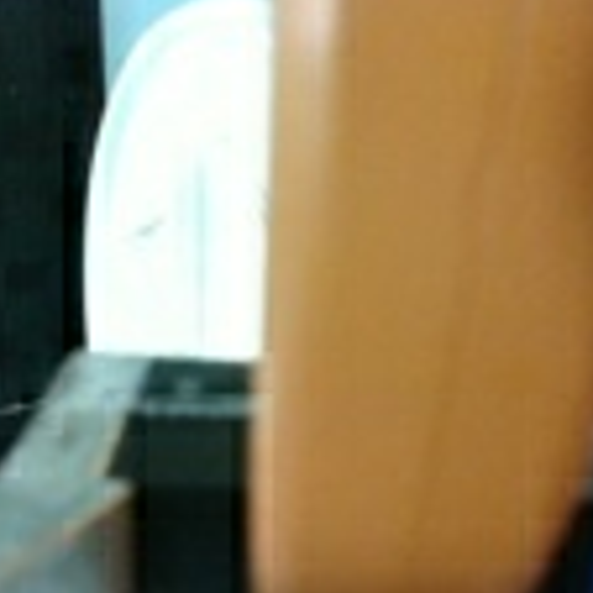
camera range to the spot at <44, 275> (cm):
72.3
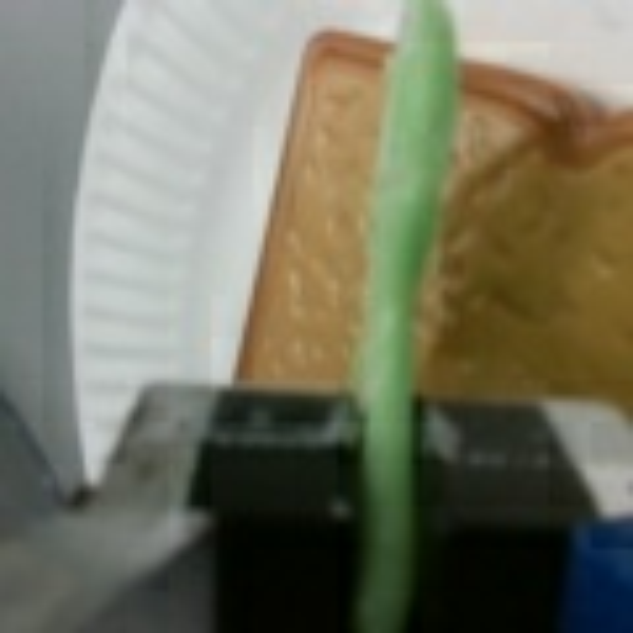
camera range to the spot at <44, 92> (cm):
23.9
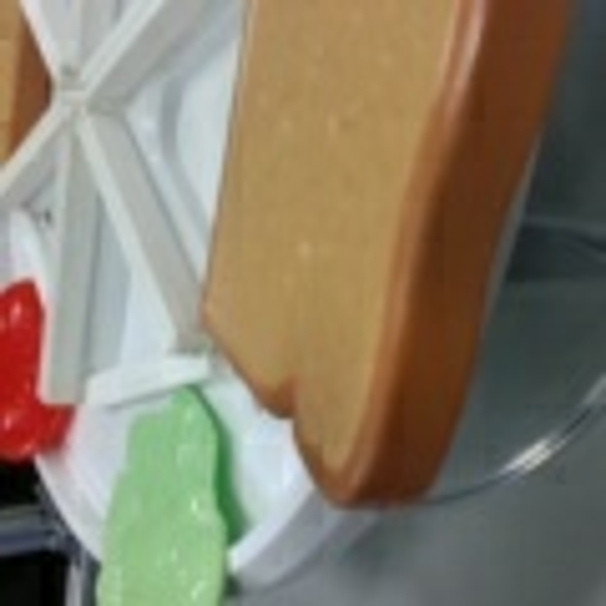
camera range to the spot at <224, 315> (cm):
15.4
